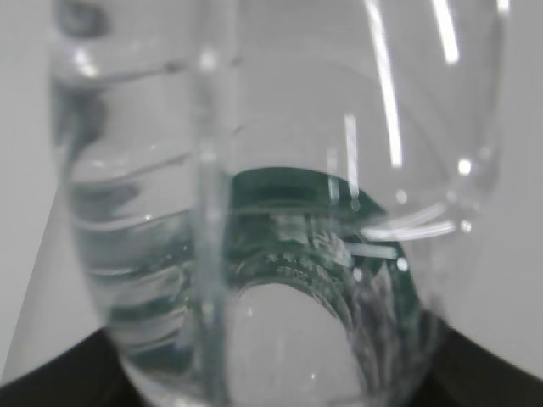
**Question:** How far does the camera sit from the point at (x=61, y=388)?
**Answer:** Estimated at 6.2 cm.

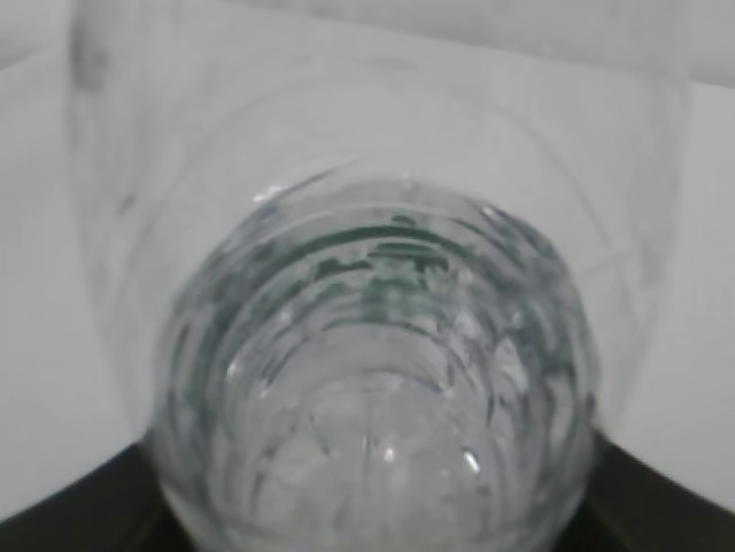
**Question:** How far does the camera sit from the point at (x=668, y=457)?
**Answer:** Estimated at 18.3 cm.

